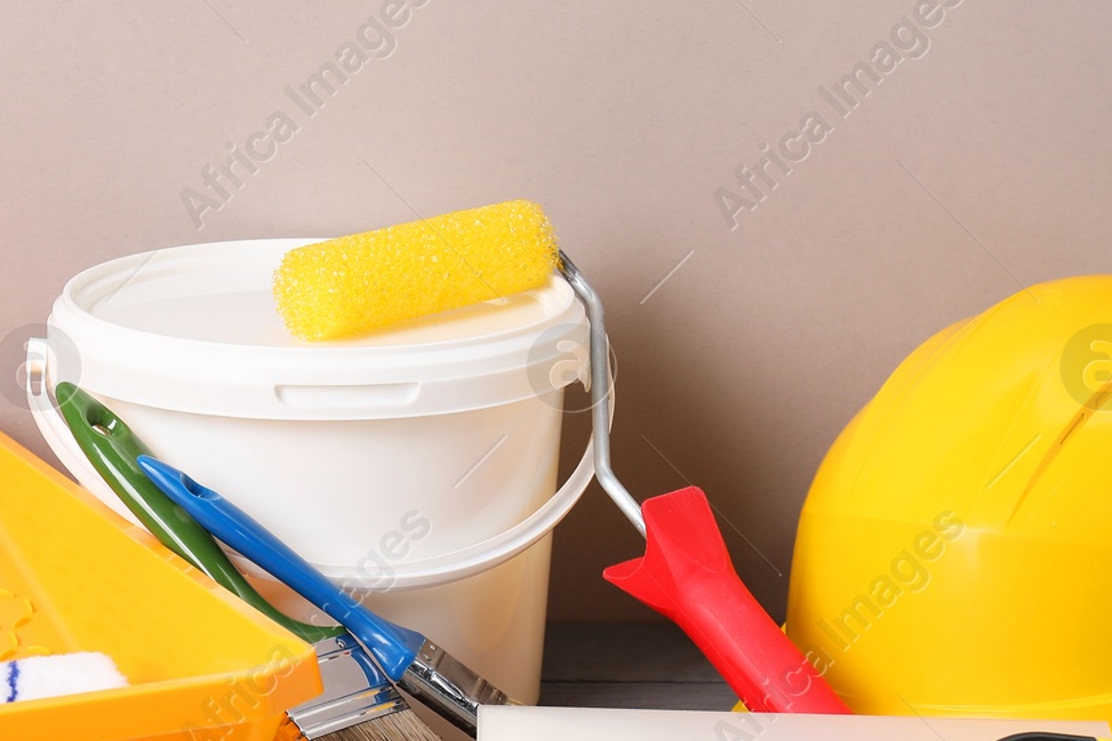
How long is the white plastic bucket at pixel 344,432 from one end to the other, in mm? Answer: Maybe 201 mm.
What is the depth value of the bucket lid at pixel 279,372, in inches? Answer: It's 29.4 in away.
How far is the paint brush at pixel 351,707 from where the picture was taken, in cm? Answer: Around 75.0 cm.
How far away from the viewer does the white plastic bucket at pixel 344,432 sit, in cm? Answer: The white plastic bucket at pixel 344,432 sits about 76.0 cm away.
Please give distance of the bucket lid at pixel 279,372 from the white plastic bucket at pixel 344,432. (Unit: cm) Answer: It comes to 3.4 cm.
